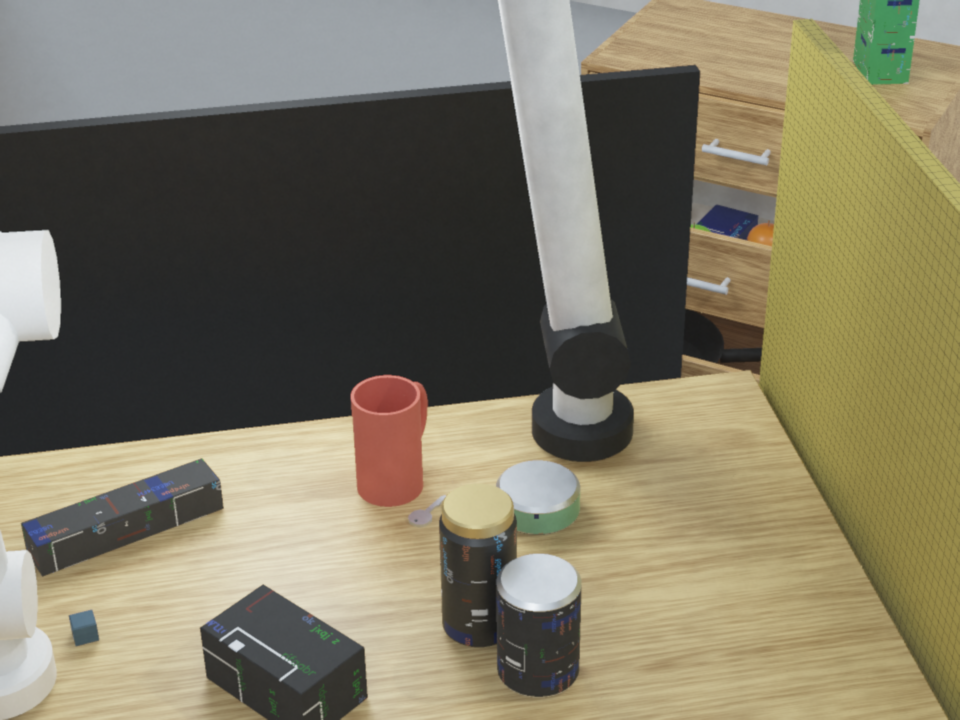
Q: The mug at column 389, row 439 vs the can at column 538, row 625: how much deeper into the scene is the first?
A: 0.23 metres
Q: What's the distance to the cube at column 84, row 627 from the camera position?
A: 1.59 metres
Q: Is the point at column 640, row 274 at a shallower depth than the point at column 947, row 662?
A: no
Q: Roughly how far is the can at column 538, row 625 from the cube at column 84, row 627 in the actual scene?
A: 0.43 metres
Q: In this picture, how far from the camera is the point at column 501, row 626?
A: 1.51 metres
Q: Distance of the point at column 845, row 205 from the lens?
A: 1.66 metres
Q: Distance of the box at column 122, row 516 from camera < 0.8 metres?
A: no
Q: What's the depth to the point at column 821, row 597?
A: 1.64 metres
